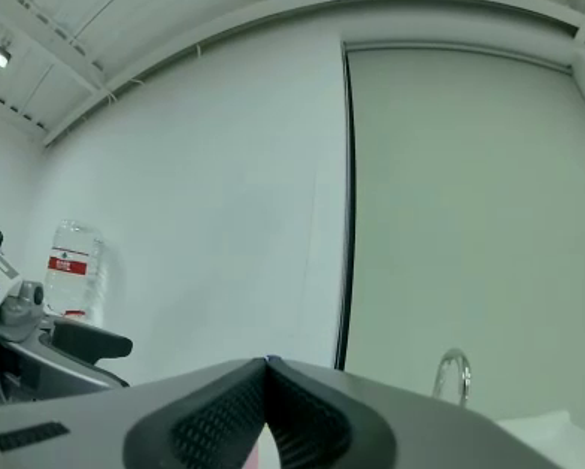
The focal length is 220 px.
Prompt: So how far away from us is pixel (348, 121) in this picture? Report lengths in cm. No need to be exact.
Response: Around 88 cm.

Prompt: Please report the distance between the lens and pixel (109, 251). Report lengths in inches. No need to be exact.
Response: Maybe 37 in.

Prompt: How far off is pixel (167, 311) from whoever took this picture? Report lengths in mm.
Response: Roughly 718 mm.

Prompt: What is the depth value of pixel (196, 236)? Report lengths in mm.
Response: 791 mm or so.

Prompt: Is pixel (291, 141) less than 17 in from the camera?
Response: No

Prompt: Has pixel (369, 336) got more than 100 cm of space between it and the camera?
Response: No

